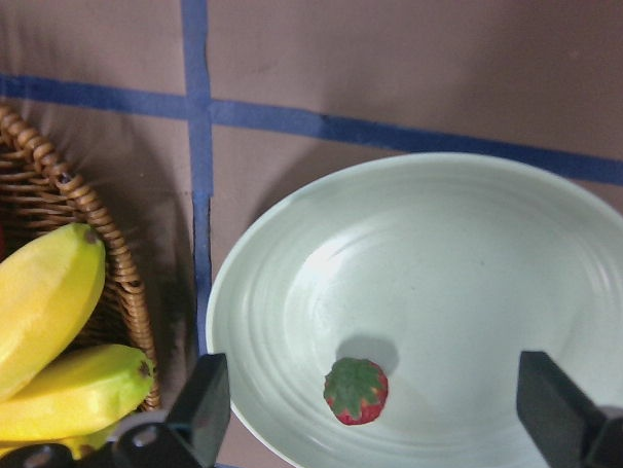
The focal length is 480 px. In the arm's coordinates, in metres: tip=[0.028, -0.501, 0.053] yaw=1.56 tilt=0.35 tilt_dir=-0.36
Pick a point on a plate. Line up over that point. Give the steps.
Plate: pixel (437, 264)
Spot straight below the gripper: (382, 266)
Offset right in the image ≈ 0.024 m
Offset up in the image ≈ 0.001 m
Image right, in the arm's axes = (cos(yaw), sin(yaw)) = (cos(1.56), sin(1.56)) = (0.011, 1.000)
Image up, in the arm's axes = (-sin(yaw), cos(yaw)) = (-1.000, 0.011)
Move = offset right × image right + offset up × image up = 0.024 × (0.011, 1.000) + 0.001 × (-1.000, 0.011) = (-0.001, 0.024) m
Target = tip + move = (0.028, -0.501) + (-0.001, 0.024) = (0.027, -0.477) m
Length of the move = √((-0.001)² + 0.024²) = 0.024 m
Lined up before moving (within 0.02 m)? 0.024 ≥ 0.02, so no
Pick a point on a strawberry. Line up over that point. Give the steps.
Strawberry: pixel (355, 383)
Spot straight below the gripper: (382, 266)
Offset right in the image ≈ -0.009 m
Offset up in the image ≈ -0.054 m
Image right, in the arm's axes = (cos(yaw), sin(yaw)) = (cos(1.56), sin(1.56)) = (0.011, 1.000)
Image up, in the arm's axes = (-sin(yaw), cos(yaw)) = (-1.000, 0.011)
Move = offset right × image right + offset up × image up = -0.009 × (0.011, 1.000) + (-0.054) × (-1.000, 0.011) = (0.054, -0.010) m
Target = tip + move = (0.028, -0.501) + (0.054, -0.010) = (0.082, -0.511) m
Length of the move = √(0.054² + (-0.010)²) = 0.055 m
Lined up before moving (within 0.02 m)? 0.055 ≥ 0.02, so no
